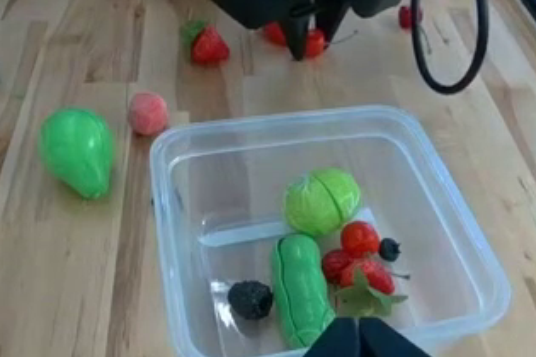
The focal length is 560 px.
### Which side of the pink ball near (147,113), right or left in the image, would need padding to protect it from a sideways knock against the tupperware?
right

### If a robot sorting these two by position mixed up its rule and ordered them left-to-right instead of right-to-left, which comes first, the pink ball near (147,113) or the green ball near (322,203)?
the pink ball

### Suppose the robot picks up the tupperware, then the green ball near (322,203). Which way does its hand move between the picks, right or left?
left

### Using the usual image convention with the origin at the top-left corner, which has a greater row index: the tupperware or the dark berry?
the dark berry

